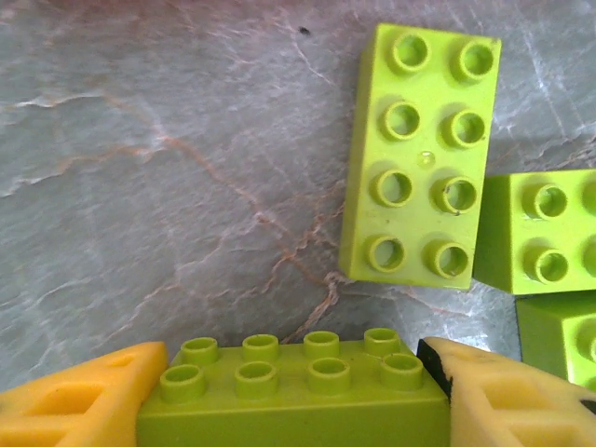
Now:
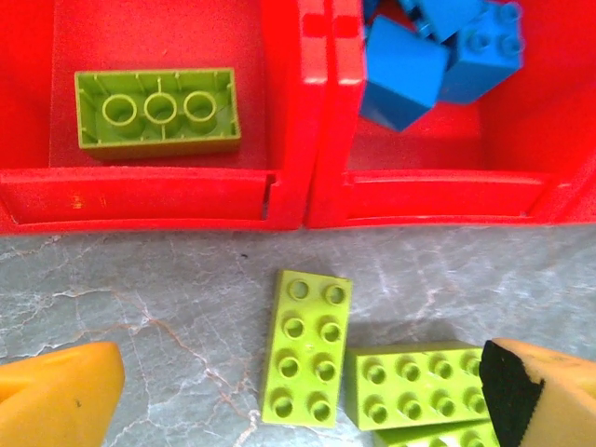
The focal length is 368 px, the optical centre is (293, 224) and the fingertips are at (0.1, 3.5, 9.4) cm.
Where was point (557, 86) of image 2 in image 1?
out of view
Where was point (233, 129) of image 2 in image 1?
out of view
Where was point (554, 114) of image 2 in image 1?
out of view
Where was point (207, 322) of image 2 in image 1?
[253, 141]
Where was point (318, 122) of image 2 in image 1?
out of view
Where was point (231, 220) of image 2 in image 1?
out of view
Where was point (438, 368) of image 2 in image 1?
out of view
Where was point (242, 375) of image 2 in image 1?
[312, 222]
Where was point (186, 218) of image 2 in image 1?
out of view
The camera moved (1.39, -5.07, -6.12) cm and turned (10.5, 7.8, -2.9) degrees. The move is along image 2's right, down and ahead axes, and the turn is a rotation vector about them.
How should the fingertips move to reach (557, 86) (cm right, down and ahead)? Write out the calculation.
Same point in image 1: out of view, so can't triangulate
Depth ~ 15.9 cm
Right of the camera ~ 11.6 cm
Down from the camera ~ -6.1 cm
Offset = (right, down, depth) - fingertips = (11.6, -6.1, 15.9) - (0.1, 3.5, 9.4) = (11.5, -9.6, 6.5) cm
Would the fingertips close on that exact spot? no
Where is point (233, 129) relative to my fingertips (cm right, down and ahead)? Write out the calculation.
Same point in image 1: out of view, so can't triangulate
Depth ~ 16.0 cm
Right of the camera = (x - centre x) * depth / focal length = (233 - 293) * 16.0 / 368 = -2.6 cm
Down from the camera = (y - centre y) * depth / focal length = (129 - 224) * 16.0 / 368 = -4.1 cm
Offset = (right, down, depth) - fingertips = (-2.6, -4.1, 16.0) - (0.1, 3.5, 9.4) = (-2.7, -7.6, 6.6) cm
Would the fingertips close on that exact spot? no
